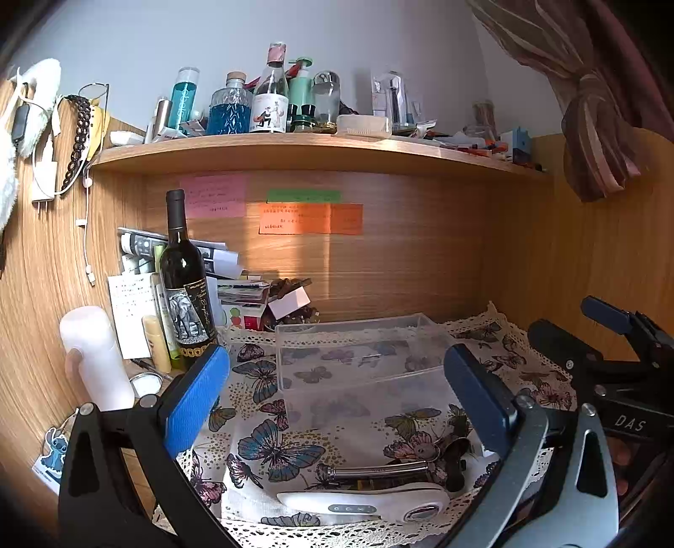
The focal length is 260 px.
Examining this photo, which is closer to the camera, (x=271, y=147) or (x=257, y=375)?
(x=271, y=147)

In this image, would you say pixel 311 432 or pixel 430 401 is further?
pixel 430 401

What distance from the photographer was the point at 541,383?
28.8cm

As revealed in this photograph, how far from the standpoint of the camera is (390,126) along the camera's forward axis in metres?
0.255

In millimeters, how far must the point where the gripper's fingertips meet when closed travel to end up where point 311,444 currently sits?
200

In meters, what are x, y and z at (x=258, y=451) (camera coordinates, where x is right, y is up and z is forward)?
(-0.088, -0.199, 0.229)

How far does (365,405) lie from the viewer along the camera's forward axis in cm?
30.5

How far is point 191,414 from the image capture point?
0.225ft

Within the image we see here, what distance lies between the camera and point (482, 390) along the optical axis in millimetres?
72

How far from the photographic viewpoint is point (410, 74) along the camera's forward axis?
459 millimetres

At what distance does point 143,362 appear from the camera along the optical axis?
0.348m

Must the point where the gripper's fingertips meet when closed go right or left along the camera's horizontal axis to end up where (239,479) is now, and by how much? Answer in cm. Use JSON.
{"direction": "left", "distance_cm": 9.7}

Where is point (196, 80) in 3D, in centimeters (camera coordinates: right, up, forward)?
(-24.5, 33.4, 30.8)

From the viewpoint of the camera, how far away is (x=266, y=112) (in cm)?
27.4

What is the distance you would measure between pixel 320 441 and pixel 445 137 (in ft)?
1.549

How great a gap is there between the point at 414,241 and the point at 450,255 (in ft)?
0.339

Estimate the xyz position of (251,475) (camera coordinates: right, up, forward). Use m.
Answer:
(-0.088, -0.208, 0.193)

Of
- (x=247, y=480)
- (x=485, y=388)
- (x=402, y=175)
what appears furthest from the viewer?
(x=402, y=175)

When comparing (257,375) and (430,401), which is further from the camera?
(257,375)

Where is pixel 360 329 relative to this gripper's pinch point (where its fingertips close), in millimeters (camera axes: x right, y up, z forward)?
(38, -61, 292)

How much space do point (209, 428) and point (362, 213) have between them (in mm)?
459

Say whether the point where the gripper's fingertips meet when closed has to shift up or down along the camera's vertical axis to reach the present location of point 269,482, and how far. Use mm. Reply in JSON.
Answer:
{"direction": "down", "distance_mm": 175}

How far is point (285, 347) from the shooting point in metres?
0.430

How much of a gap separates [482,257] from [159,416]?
66.1cm

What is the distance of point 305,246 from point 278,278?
8.6cm

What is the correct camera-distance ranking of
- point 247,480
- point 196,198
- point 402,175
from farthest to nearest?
point 402,175
point 196,198
point 247,480

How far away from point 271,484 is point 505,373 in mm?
394
